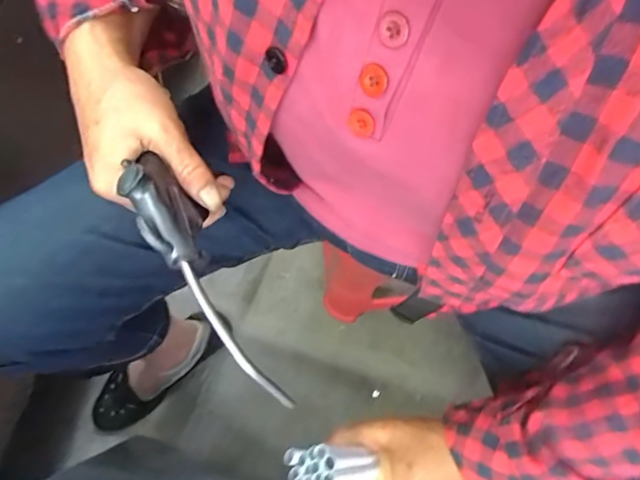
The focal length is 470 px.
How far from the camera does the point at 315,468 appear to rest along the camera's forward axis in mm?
292

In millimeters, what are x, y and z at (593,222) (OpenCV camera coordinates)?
(103, -7, 170)

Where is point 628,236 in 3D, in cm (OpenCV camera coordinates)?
(11.4, -0.1, 16.6)

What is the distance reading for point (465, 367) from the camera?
30.63 inches

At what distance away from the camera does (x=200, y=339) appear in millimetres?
744

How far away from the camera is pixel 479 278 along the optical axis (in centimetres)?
22.7

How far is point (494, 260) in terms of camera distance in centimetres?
20.5

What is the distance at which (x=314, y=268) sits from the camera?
2.742 ft

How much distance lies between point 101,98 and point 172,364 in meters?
0.513

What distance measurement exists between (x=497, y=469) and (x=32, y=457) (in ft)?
2.257

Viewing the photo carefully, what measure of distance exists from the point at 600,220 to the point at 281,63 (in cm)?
14.5

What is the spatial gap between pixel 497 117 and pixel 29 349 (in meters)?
0.377

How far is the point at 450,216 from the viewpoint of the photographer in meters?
0.205

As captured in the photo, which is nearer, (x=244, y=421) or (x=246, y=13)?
(x=246, y=13)

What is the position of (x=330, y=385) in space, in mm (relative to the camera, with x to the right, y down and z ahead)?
(18, 240, 777)

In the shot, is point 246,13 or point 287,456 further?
point 287,456

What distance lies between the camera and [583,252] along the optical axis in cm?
18.3

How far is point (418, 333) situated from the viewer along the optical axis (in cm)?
81.3

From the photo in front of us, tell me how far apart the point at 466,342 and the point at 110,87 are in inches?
27.18

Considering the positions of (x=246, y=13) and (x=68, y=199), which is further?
(x=68, y=199)

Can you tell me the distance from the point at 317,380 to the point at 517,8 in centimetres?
70.5

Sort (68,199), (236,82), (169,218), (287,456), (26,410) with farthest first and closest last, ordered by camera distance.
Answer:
(26,410) → (68,199) → (287,456) → (169,218) → (236,82)

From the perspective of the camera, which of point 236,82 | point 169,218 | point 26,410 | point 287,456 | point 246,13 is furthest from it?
point 26,410
